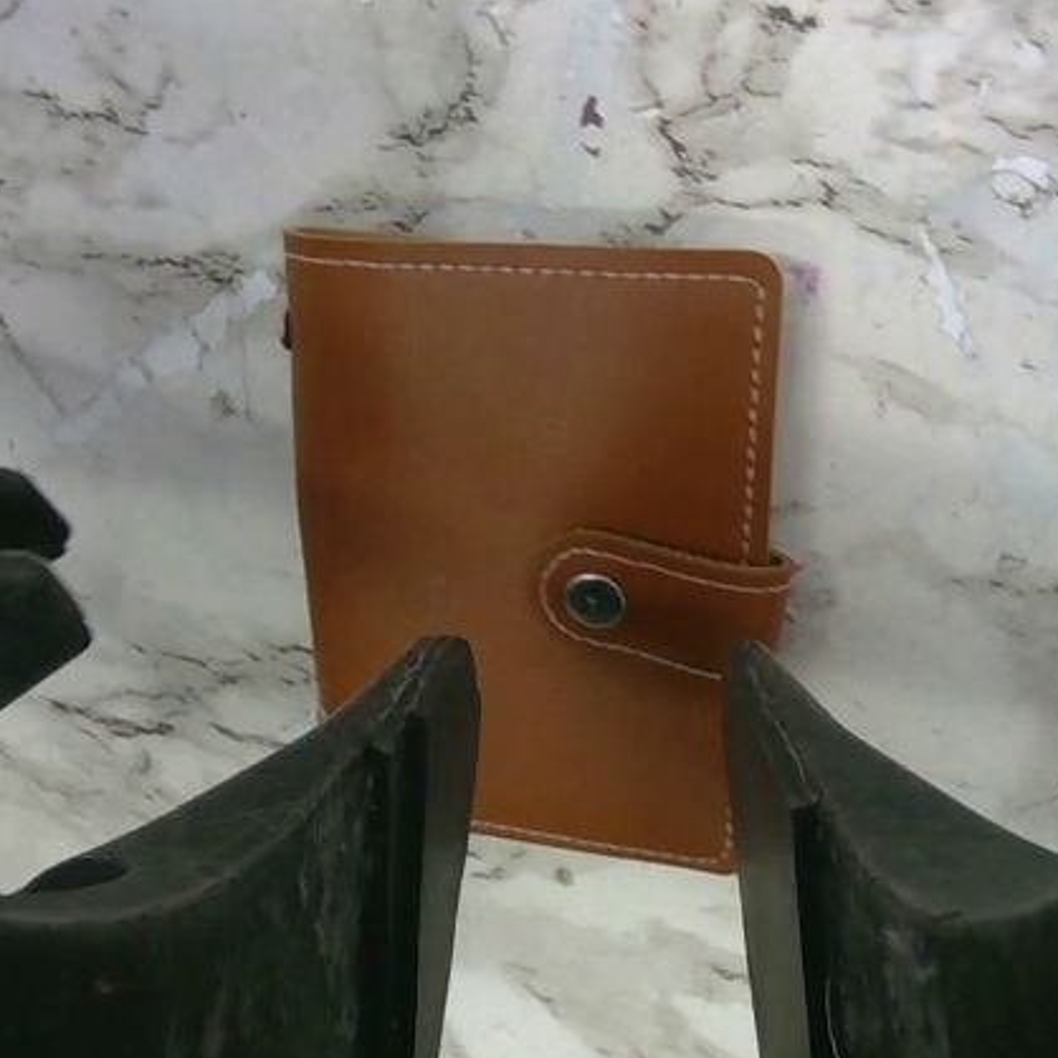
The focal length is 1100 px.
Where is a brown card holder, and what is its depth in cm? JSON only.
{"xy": [535, 380], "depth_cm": 16.9}
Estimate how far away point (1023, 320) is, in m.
0.16
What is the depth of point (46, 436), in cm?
20.8
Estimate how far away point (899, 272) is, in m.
0.16
